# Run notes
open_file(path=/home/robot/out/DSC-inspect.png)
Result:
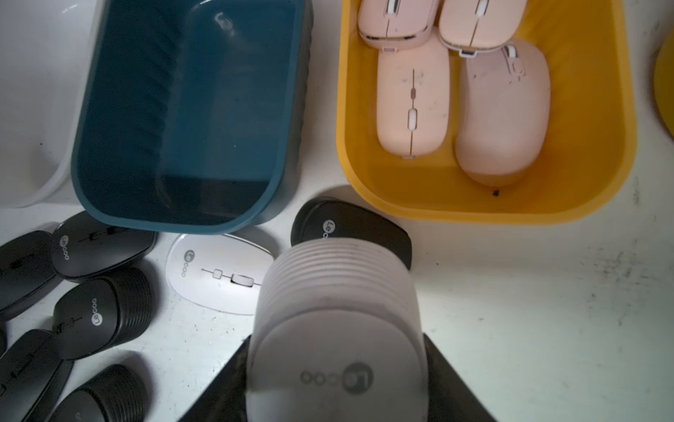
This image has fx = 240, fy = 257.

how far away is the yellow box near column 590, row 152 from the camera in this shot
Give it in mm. approximately 146 millimeters
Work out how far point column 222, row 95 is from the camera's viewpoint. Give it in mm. approximately 238 millimeters
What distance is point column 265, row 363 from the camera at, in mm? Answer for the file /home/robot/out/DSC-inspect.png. approximately 68 millimeters
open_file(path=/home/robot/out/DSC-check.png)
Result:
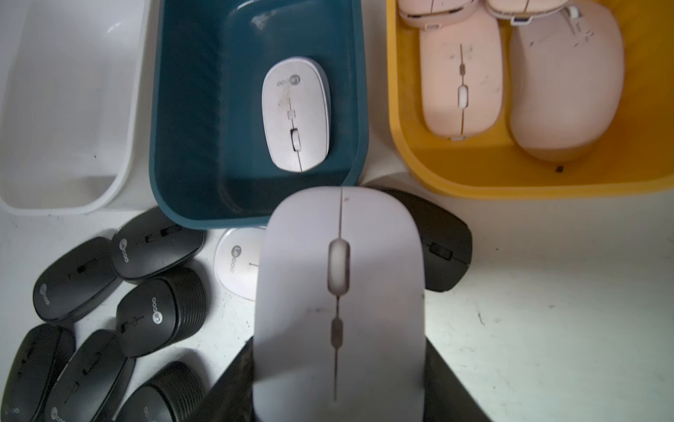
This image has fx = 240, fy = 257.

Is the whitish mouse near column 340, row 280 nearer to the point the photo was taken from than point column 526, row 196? yes
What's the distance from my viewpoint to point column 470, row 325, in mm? approximately 181 millimeters
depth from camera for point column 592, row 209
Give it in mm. approximately 173 millimeters
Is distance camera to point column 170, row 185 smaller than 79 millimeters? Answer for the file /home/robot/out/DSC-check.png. no
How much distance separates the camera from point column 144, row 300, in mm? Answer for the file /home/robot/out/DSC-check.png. approximately 210 millimeters
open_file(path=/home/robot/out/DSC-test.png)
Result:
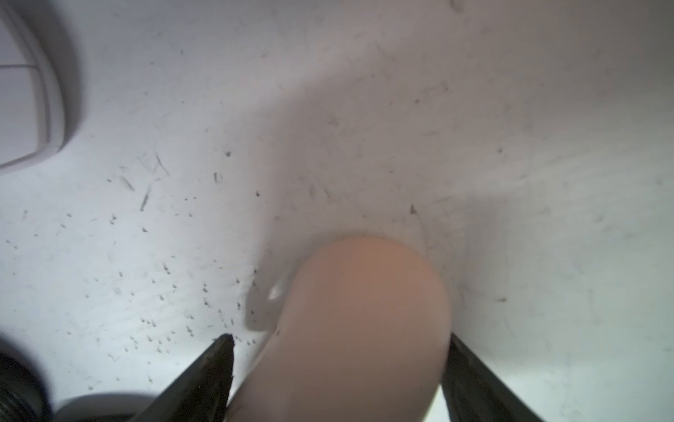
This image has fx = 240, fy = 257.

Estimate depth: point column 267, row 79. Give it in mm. approximately 77 millimeters
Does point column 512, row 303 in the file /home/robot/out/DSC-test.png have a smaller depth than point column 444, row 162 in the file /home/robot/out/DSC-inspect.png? yes
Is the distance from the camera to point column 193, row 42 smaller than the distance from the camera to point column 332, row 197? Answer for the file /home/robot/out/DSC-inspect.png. no
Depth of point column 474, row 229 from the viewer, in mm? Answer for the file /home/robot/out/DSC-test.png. approximately 84 millimeters
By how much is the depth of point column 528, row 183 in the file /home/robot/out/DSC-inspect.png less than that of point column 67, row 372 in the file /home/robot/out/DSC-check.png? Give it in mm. 37 millimeters
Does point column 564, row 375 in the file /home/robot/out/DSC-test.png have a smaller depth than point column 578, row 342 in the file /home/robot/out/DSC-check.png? yes
